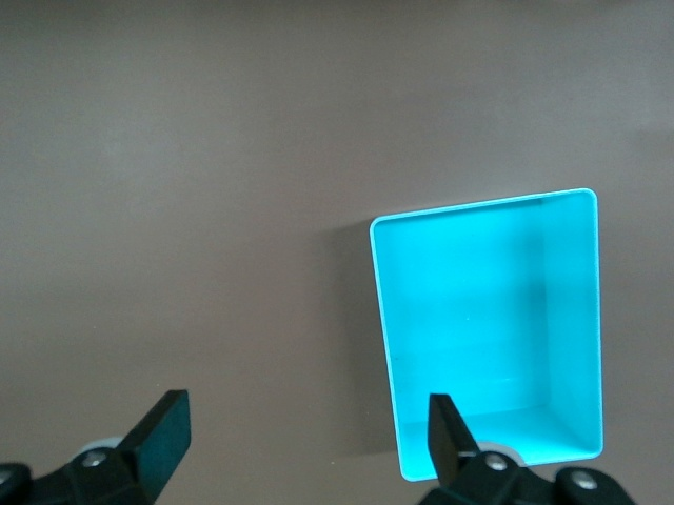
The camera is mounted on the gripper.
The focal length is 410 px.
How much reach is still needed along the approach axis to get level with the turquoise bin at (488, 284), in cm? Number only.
37.7
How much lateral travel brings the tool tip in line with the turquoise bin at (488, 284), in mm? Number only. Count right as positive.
+213
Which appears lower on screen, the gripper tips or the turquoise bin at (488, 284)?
the gripper tips
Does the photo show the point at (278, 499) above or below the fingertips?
below
